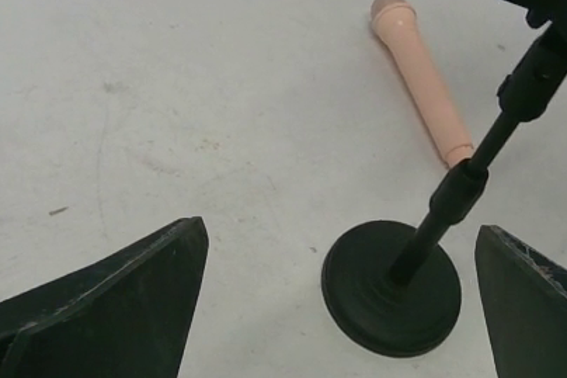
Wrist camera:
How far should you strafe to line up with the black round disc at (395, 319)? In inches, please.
1.2 inches right
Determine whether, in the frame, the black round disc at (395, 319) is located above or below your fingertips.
below
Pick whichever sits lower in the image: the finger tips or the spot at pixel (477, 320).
the spot at pixel (477, 320)
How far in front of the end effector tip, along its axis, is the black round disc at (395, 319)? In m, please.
approximately 0.087 metres
